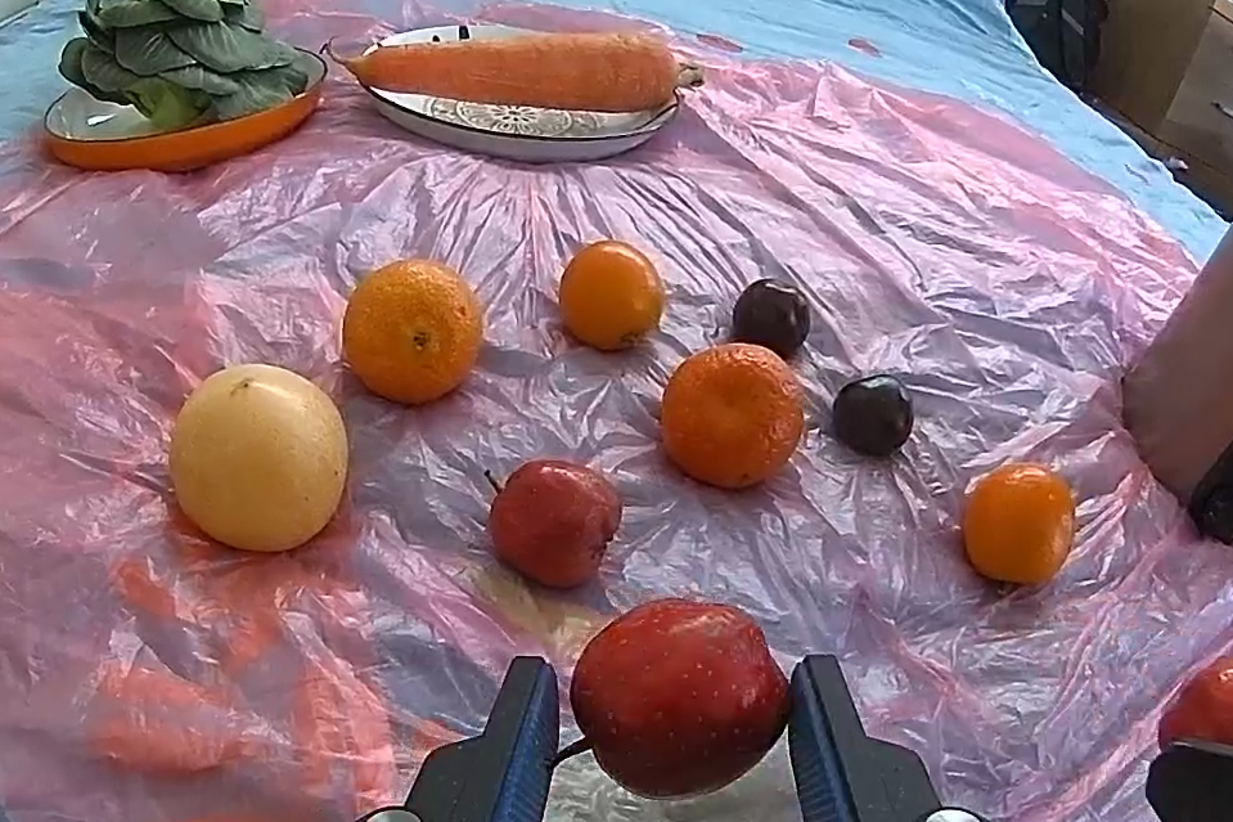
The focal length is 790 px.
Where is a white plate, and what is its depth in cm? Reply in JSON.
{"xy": [480, 126], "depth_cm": 37.0}
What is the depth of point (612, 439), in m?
0.242
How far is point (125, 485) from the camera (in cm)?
17.8
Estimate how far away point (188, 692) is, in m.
0.148
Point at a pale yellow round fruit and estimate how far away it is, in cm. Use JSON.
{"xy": [259, 447], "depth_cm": 17.8}
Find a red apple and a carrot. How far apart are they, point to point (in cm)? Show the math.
Red apple: pixel (679, 696), depth ≈ 10.7 cm
Carrot: pixel (544, 68), depth ≈ 38.2 cm
Difference across the image ≈ 25.9 cm
Depth difference = 38.2 - 10.7 = 27.5 cm
Distance = sqrt(difference across the image^2 + depth difference^2) = sqrt(25.9^2 + 27.5^2) = 37.8 cm
